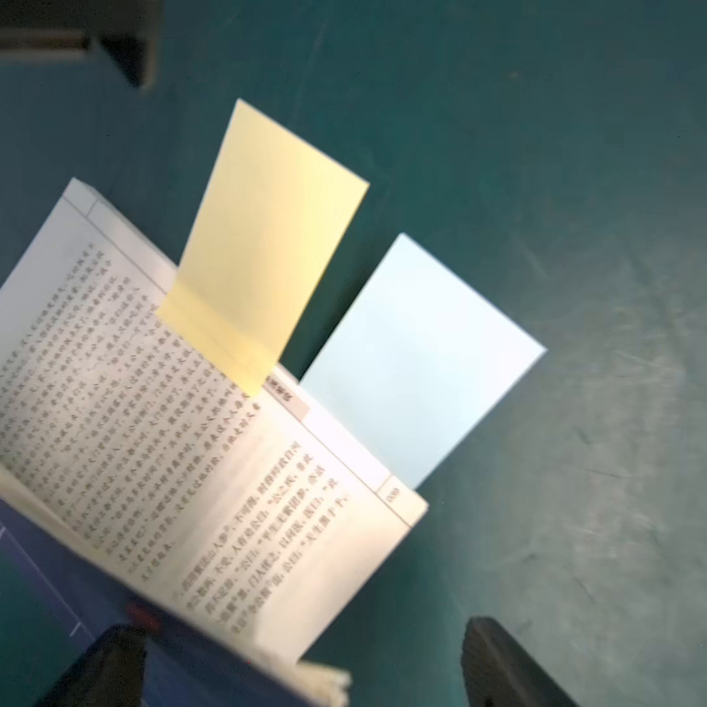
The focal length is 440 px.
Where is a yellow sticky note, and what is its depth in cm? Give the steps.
Location: (280, 202)
Endpoints: (196, 348), (303, 141)
Size in pixels = sqrt((303 - 196)^2 + (348 - 141)^2) = 233 px
Actual size ≈ 8.2 cm
Distance = focal length * actual size / size in pixels = 440 * 8.2 / 233 = 15.5 cm
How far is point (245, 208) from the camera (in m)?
0.165
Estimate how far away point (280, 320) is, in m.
0.160
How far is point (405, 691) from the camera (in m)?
0.146
